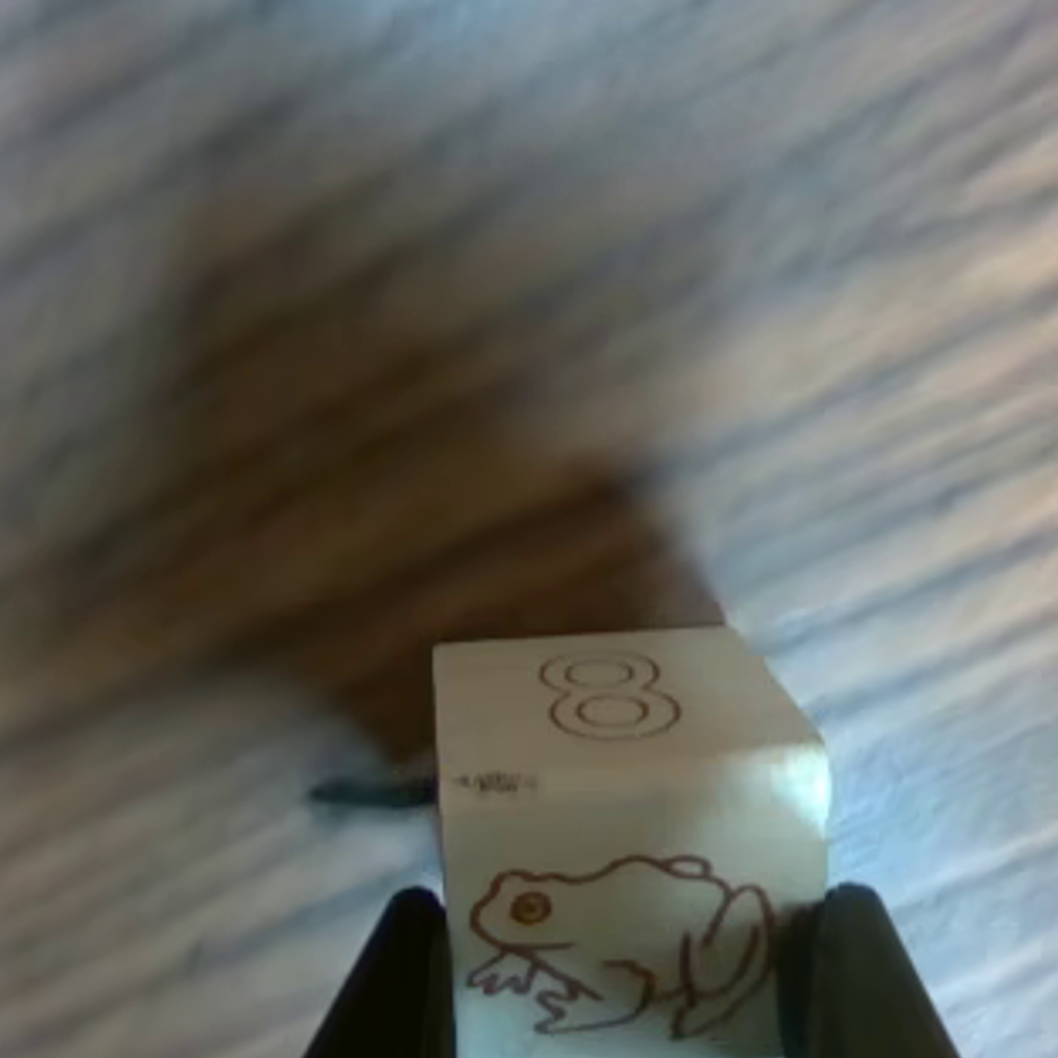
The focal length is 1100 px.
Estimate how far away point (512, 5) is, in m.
0.093
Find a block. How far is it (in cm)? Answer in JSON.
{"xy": [633, 792], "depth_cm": 8.7}
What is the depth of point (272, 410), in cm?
10.0
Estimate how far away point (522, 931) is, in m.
0.087
